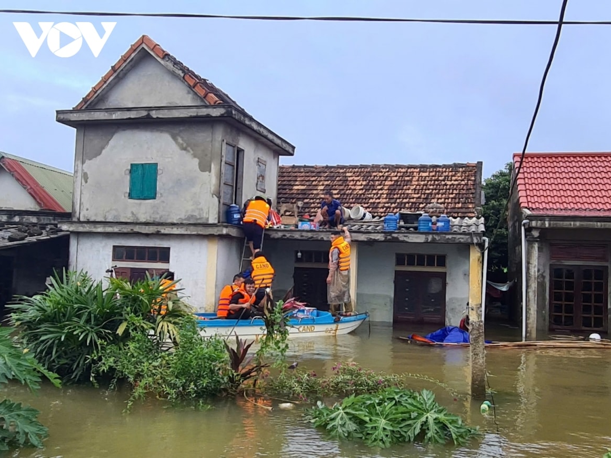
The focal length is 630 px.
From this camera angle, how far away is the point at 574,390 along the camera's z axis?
10.3 meters

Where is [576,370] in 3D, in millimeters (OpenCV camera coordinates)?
(5215, 2724, 12150)

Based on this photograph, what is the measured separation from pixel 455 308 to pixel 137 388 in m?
11.3

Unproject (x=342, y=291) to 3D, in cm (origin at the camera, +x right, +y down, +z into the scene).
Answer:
(98, 163, 1662)

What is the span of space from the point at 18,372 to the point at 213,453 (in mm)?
2171

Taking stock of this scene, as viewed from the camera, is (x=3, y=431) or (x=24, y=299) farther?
(x=24, y=299)

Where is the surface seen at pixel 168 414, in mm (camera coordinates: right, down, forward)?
(-1785, 2417, 8244)

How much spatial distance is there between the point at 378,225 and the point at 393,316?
3.01m

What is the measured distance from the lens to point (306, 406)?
8805 mm

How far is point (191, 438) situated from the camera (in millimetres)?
7256

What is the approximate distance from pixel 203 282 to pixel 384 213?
6.25 m

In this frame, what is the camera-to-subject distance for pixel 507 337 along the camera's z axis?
17.1m

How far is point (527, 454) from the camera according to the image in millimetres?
6950

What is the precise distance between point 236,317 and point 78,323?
177 inches

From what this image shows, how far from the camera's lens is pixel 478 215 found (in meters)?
18.4

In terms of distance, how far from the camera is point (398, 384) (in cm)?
956

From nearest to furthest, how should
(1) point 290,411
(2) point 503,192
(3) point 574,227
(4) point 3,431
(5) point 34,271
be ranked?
(4) point 3,431
(1) point 290,411
(3) point 574,227
(5) point 34,271
(2) point 503,192

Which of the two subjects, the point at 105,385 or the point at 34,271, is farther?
the point at 34,271

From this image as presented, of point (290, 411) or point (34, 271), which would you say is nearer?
point (290, 411)

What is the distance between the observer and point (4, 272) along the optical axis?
63.3 feet

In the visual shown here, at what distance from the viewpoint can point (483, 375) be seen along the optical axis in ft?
30.4

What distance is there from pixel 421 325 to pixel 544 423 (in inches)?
399

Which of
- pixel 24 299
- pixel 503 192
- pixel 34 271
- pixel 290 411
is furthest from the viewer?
pixel 503 192
